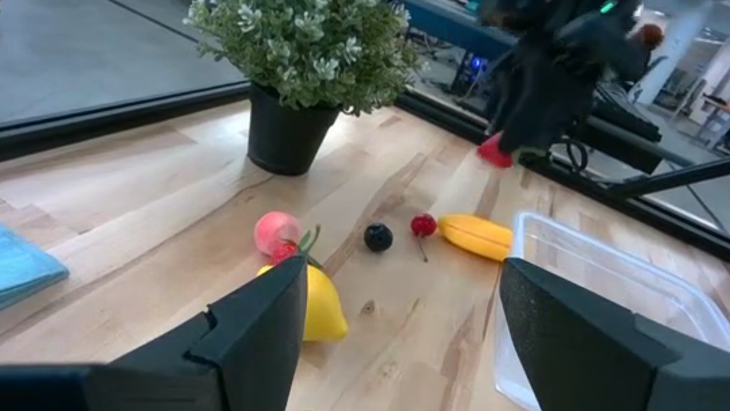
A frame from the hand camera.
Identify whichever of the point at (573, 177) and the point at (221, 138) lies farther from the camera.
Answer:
point at (573, 177)
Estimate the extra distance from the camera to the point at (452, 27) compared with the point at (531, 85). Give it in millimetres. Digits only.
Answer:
712
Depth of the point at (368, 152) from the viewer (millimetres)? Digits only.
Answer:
579
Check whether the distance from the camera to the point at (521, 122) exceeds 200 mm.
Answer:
yes
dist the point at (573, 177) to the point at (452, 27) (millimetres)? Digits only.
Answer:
537
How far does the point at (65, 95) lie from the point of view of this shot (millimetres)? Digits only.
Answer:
1955
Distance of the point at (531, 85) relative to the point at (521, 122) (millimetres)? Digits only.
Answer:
30
